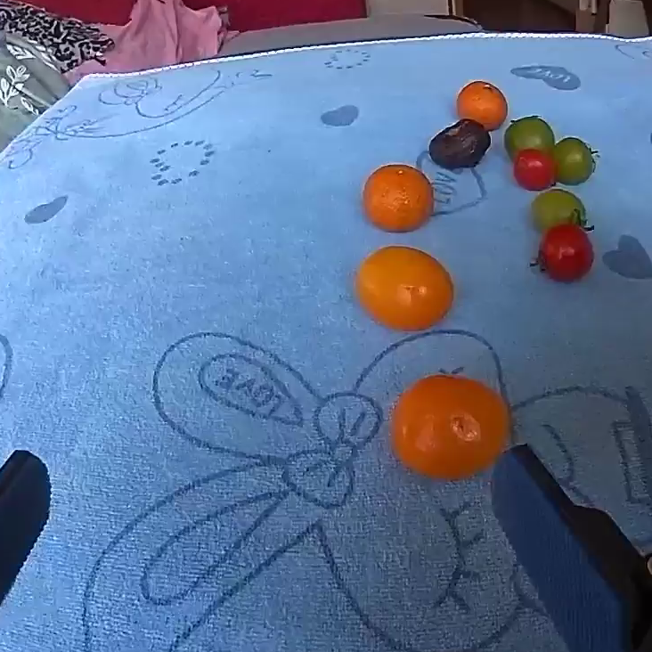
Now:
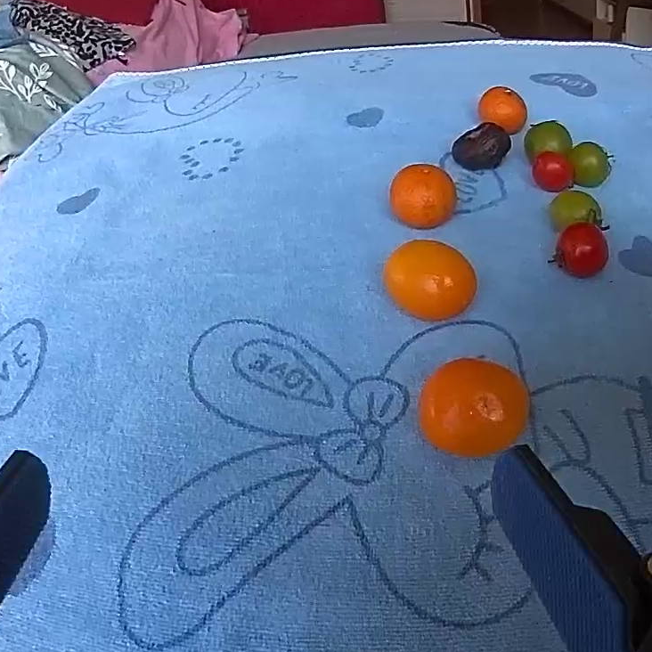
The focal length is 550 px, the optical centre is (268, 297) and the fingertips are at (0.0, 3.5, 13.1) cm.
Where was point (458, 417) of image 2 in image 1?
[432, 436]
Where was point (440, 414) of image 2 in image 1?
[413, 434]
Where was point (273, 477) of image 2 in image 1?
[239, 501]
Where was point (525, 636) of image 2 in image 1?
out of view
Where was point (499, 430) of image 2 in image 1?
[475, 451]
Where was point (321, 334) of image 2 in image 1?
[291, 347]
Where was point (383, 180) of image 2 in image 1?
[358, 181]
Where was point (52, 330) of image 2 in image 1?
[18, 345]
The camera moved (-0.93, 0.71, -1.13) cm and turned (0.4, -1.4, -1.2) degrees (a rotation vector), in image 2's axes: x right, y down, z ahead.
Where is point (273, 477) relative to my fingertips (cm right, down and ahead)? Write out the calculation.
Same point in image 1: (239, 501)
Lens distortion: too large to triangulate
Depth ≈ 20.5 cm
Right of the camera ≈ 0.2 cm
Down from the camera ≈ 7.0 cm
From the fingertips = (right, down, depth) - fingertips = (0.2, 7.0, 20.5) - (0.0, 3.5, 13.1) = (0.2, 3.5, 7.4) cm
Between the fingers? no
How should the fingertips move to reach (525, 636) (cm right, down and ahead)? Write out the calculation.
Same point in image 1: out of view, so can't triangulate
Depth ≈ 13.9 cm
Right of the camera ≈ 8.3 cm
Down from the camera ≈ 11.0 cm
From the fingertips = (right, down, depth) - fingertips = (8.3, 11.0, 13.9) - (0.0, 3.5, 13.1) = (8.3, 7.5, 0.8) cm
Between the fingers? no
